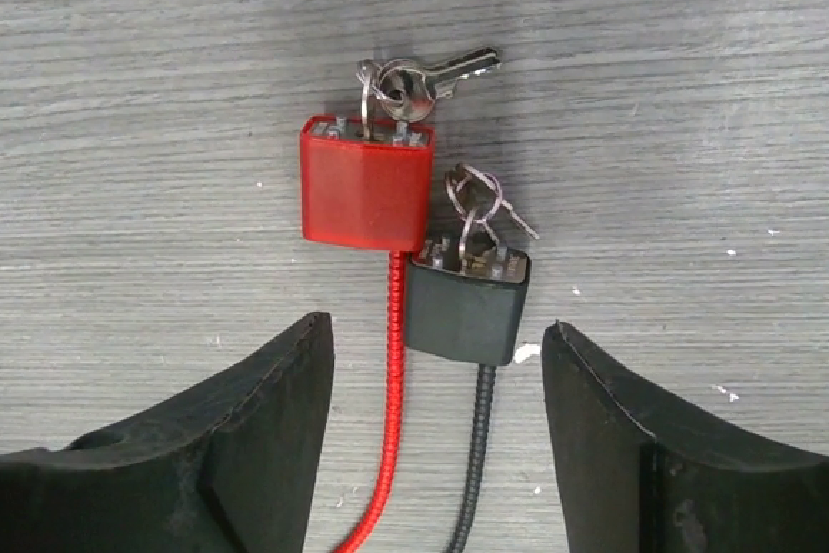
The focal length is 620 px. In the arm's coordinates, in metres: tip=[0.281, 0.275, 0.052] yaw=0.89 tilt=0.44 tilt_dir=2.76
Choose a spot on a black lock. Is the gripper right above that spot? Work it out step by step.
Black lock: pixel (469, 280)
Where the gripper would land: (450, 285)
Gap right in the image ≈ 0.006 m
Gap up in the image ≈ 0.002 m
Image right, in the arm's axes = (cos(yaw), sin(yaw)) = (cos(0.89), sin(0.89)) = (0.629, 0.777)
Image up, in the arm's axes = (-sin(yaw), cos(yaw)) = (-0.777, 0.629)
Move = gap right × image right + gap up × image up = 0.006 × (0.629, 0.777) + 0.002 × (-0.777, 0.629) = (0.002, 0.006) m
New position = tip + move = (0.281, 0.275) + (0.002, 0.006) = (0.283, 0.281) m
Length of the move = √(0.002² + 0.006²) = 0.006 m
Lined up (within 0.02 m)? 0.006 < 0.02, so yes
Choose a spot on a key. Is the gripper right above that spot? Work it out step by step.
Key: pixel (413, 83)
Where the gripper would land: (450, 285)
Gap right in the image ≈ -0.009 m
Gap up in the image ≈ 0.053 m
Image right, in the arm's axes = (cos(yaw), sin(yaw)) = (cos(0.89), sin(0.89)) = (0.629, 0.777)
Image up, in the arm's axes = (-sin(yaw), cos(yaw)) = (-0.777, 0.629)
Move = gap right × image right + gap up × image up = -0.009 × (0.629, 0.777) + 0.053 × (-0.777, 0.629) = (-0.047, 0.026) m
New position = tip + move = (0.281, 0.275) + (-0.047, 0.026) = (0.234, 0.301) m
Length of the move = √((-0.047)² + 0.026²) = 0.054 m
Lined up (within 0.02 m)? 0.054 ≥ 0.02, so no
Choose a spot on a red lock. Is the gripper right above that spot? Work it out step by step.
Red lock: pixel (368, 173)
Where the gripper would land: (450, 285)
Gap right in the image ≈ -0.018 m
Gap up in the image ≈ 0.034 m
Image right, in the arm's axes = (cos(yaw), sin(yaw)) = (cos(0.89), sin(0.89)) = (0.629, 0.777)
Image up, in the arm's axes = (-sin(yaw), cos(yaw)) = (-0.777, 0.629)
Move = gap right × image right + gap up × image up = -0.018 × (0.629, 0.777) + 0.034 × (-0.777, 0.629) = (-0.038, 0.007) m
New position = tip + move = (0.281, 0.275) + (-0.038, 0.007) = (0.243, 0.282) m
Length of the move = √((-0.038)² + 0.007²) = 0.039 m
Lined up (within 0.02 m)? 0.039 ≥ 0.02, so no
